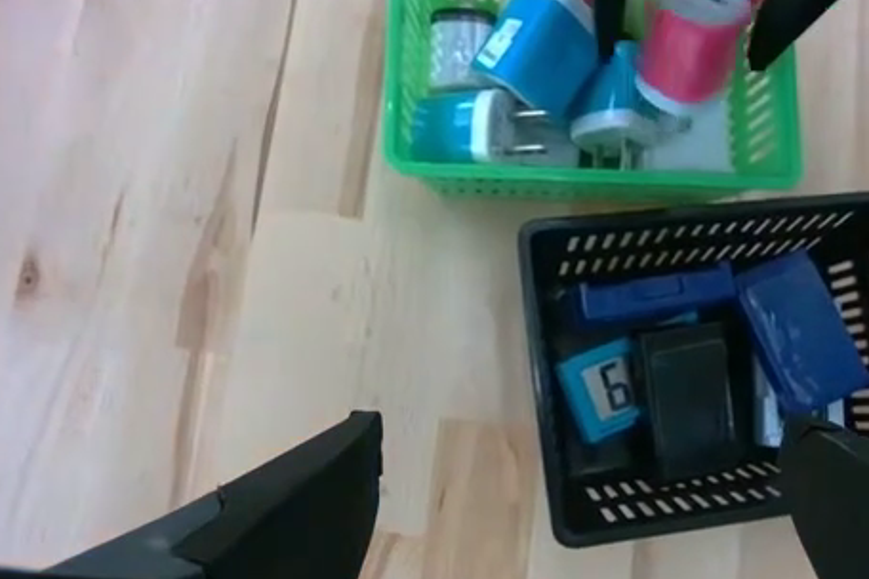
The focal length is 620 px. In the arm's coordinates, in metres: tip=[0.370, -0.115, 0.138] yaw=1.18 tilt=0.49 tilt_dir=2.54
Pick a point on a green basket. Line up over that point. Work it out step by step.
Green basket: at (765, 139)
Where the gripper would land: (511, 420)
Error right in the picture ≈ 0.100 m
Error up in the picture ≈ 0.114 m
Picture right, in the arm's axes = (cos(yaw), sin(yaw)) = (cos(1.18), sin(1.18)) = (0.381, 0.925)
Picture up, in the arm's axes = (-sin(yaw), cos(yaw)) = (-0.925, 0.381)
Move = error right · picture right + error up · picture up = 0.100 · (0.381, 0.925) + 0.114 · (-0.925, 0.381) = (-0.067, 0.136) m
New position = tip + move = (0.370, -0.115) + (-0.067, 0.136) = (0.303, 0.021) m
Length of the move = √((-0.067)² + 0.136²) = 0.152 m
Lined up to begin with (within 0.02 m)? 0.152 ≥ 0.02, so no
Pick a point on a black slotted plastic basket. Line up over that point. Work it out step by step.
Black slotted plastic basket: at (858, 229)
Where the gripper would land: (511, 420)
Error right in the picture ≈ 0.135 m
Error up in the picture ≈ 0.076 m
Picture right, in the arm's axes = (cos(yaw), sin(yaw)) = (cos(1.18), sin(1.18)) = (0.381, 0.925)
Picture up, in the arm's axes = (-sin(yaw), cos(yaw)) = (-0.925, 0.381)
Move = error right · picture right + error up · picture up = 0.135 · (0.381, 0.925) + 0.076 · (-0.925, 0.381) = (-0.019, 0.154) m
New position = tip + move = (0.370, -0.115) + (-0.019, 0.154) = (0.351, 0.039) m
Length of the move = √((-0.019)² + 0.154²) = 0.155 m
Lined up to begin with (within 0.02 m)? 0.155 ≥ 0.02, so no
